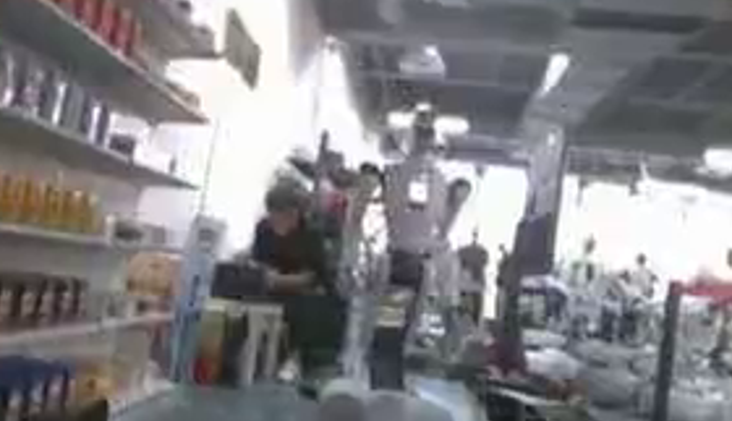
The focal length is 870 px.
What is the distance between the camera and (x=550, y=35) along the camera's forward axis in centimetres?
809.6

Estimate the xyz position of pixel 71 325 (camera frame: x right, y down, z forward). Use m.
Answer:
(-1.099, 0.427, 3.118)

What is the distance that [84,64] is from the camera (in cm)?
288.7

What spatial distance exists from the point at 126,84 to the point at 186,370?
203.1cm

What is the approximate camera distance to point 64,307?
306.7cm

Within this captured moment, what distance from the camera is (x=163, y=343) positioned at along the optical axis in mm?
4452

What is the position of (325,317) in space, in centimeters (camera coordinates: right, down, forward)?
(-28.8, 70.4, 573.5)

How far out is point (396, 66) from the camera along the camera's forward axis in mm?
8738

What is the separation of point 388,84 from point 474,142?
3.347ft

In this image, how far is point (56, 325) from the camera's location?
9.842 ft

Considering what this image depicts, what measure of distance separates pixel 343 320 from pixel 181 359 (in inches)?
54.93

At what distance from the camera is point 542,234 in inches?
232.30

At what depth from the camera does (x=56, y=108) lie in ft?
9.15

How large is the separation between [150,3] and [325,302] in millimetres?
2827

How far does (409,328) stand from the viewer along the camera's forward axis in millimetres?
4027

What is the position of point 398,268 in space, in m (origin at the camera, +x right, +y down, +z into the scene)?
(0.126, 0.248, 3.800)
